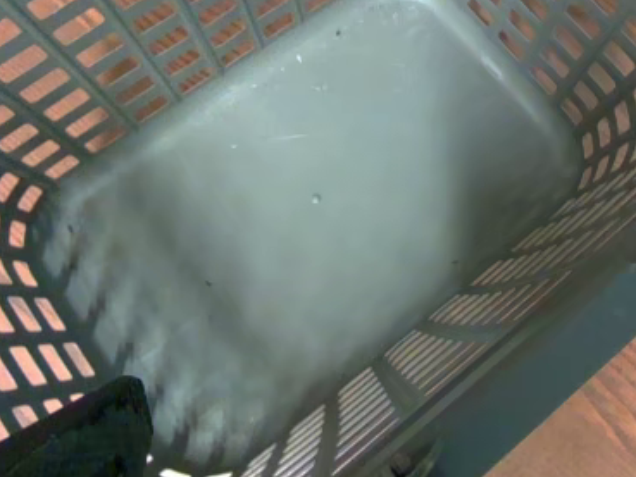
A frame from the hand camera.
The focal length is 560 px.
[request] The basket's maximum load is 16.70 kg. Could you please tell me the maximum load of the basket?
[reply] The basket's maximum load is 16.70 kg.
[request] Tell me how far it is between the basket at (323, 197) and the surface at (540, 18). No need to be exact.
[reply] approximately 193 mm
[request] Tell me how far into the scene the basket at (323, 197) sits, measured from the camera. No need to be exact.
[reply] approximately 407 mm
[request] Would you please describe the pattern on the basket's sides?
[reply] The sides have rows of elongated slots cut through them.
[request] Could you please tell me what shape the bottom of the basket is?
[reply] The bottom of the basket is a rectangle with rounded corners.
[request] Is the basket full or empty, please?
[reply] Empty, apart from small specks
